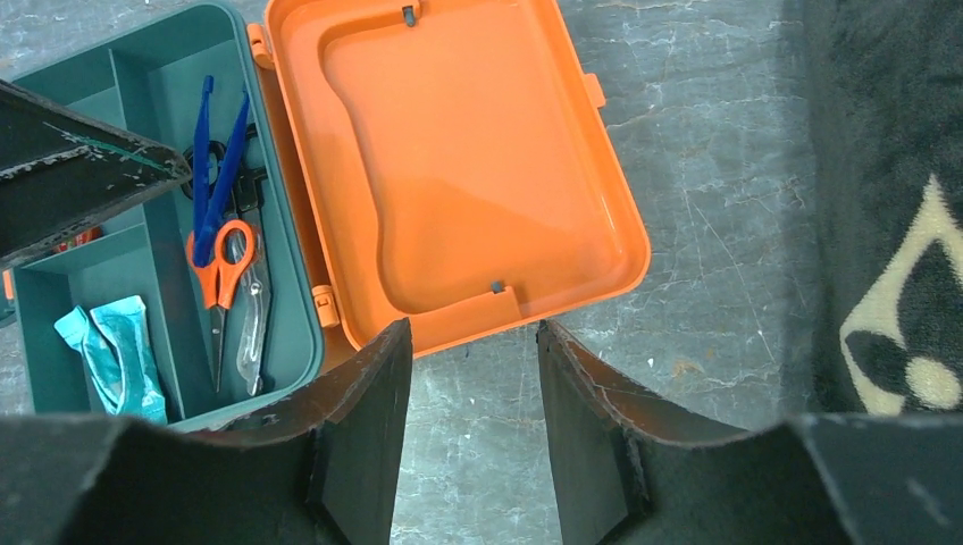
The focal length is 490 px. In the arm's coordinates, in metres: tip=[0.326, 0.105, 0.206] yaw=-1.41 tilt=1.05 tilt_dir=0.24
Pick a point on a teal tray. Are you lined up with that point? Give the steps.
Teal tray: at (128, 82)
Going straight down, the gripper lands at: (516, 342)
Error right in the image ~ -0.206 m
Error up in the image ~ 0.143 m
Image right, in the arm's axes = (cos(yaw), sin(yaw)) = (cos(-1.41), sin(-1.41)) = (0.160, -0.987)
Image up, in the arm's axes = (-sin(yaw), cos(yaw)) = (0.987, 0.160)
Move = error right * image right + error up * image up = -0.206 * (0.160, -0.987) + 0.143 * (0.987, 0.160) = (0.108, 0.226) m
Target = tip + move = (0.326, 0.105) + (0.108, 0.226) = (0.434, 0.331) m
Distance to move = sqrt(0.108**2 + 0.226**2) = 0.250 m
Lined up (within 0.02 m)? 0.250 >= 0.02, so no
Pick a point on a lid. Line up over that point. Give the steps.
Lid: at (479, 221)
Going straight down, the gripper lands at: (516, 342)
Error right in the image ~ -0.014 m
Error up in the image ~ 0.064 m
Image right, in the arm's axes = (cos(yaw), sin(yaw)) = (cos(-1.41), sin(-1.41)) = (0.160, -0.987)
Image up, in the arm's axes = (-sin(yaw), cos(yaw)) = (0.987, 0.160)
Move = error right * image right + error up * image up = -0.014 * (0.160, -0.987) + 0.064 * (0.987, 0.160) = (0.061, 0.024) m
Target = tip + move = (0.326, 0.105) + (0.061, 0.024) = (0.387, 0.129) m
Distance to move = sqrt(0.061**2 + 0.024**2) = 0.066 m
Already lined up (within 0.02 m)? 0.066 >= 0.02, so no
